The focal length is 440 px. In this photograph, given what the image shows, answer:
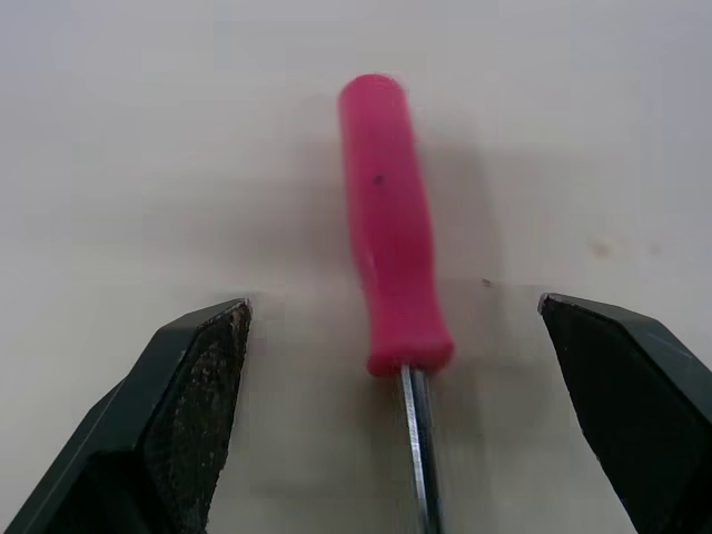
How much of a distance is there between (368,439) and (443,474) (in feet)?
0.055

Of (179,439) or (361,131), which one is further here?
(361,131)

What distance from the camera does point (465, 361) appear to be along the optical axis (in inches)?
4.00

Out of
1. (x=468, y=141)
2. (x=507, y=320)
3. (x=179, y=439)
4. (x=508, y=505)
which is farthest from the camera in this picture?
(x=468, y=141)

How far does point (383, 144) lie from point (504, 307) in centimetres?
5.0

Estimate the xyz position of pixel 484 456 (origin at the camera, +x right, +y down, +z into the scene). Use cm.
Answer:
(2.6, 4.0, 9.0)

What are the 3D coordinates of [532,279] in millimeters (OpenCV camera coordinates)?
(42, 4, 106)

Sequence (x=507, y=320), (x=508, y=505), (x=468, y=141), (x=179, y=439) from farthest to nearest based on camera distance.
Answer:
(x=468, y=141) → (x=507, y=320) → (x=508, y=505) → (x=179, y=439)

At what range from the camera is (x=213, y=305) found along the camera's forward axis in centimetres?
9.8

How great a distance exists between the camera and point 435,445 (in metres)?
0.092

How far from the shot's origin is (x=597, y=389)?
78 mm

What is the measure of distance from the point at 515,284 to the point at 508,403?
2.8 centimetres

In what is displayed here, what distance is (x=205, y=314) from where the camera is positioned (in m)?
0.085

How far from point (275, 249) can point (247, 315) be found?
0.056ft

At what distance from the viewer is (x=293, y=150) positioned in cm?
12.2

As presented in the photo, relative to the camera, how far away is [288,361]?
99 mm

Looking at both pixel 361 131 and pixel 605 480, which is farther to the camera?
pixel 361 131

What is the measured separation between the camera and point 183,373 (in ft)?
0.214

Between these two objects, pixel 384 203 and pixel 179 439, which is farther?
pixel 384 203

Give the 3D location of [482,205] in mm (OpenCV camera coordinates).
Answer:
(33, -16, 117)

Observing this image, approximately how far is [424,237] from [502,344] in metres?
0.032

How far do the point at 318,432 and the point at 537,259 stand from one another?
6.7 cm

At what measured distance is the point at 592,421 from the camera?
0.079 metres
